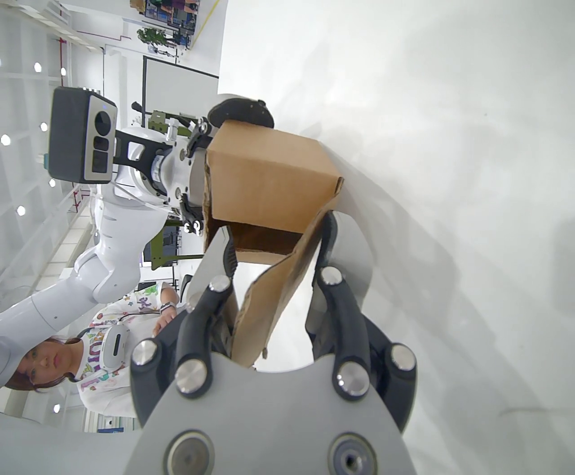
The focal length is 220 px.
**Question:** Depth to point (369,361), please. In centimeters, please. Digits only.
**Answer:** 6.0

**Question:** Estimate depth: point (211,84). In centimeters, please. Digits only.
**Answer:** 135.8

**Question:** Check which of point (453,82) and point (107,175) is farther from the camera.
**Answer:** point (107,175)

